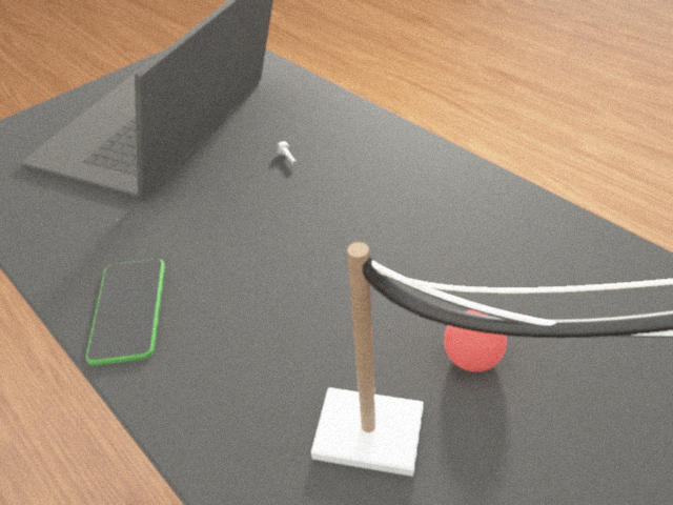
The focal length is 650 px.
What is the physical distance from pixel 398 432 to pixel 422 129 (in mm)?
524

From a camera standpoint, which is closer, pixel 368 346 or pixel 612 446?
pixel 368 346

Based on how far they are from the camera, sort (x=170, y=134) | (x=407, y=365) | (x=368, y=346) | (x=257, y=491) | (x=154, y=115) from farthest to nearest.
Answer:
1. (x=170, y=134)
2. (x=154, y=115)
3. (x=407, y=365)
4. (x=257, y=491)
5. (x=368, y=346)

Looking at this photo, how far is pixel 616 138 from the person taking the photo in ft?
7.229

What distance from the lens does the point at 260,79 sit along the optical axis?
1104 millimetres

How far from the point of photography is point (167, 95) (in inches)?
32.31

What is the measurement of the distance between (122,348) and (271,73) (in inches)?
24.19

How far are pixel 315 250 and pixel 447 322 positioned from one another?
13.99 inches

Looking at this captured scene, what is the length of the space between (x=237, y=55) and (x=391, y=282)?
0.616 m

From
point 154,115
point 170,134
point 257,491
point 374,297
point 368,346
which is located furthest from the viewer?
point 170,134

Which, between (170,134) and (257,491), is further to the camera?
(170,134)

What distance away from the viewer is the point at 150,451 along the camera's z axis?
0.625 meters

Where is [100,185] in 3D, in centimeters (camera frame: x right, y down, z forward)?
(-33.5, -9.5, 92.0)

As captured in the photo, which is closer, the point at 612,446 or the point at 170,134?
the point at 612,446

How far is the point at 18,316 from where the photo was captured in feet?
5.893

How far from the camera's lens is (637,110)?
2312 millimetres

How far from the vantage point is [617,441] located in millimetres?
602

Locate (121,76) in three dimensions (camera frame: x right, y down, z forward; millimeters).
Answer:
(-387, -317, 1167)

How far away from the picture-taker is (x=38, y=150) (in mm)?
990

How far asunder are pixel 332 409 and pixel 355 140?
47.4cm

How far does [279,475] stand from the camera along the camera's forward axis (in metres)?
0.600

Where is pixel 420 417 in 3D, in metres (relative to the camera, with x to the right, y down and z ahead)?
(0.080, 0.157, 0.618)

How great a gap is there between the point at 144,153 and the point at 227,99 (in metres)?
0.221
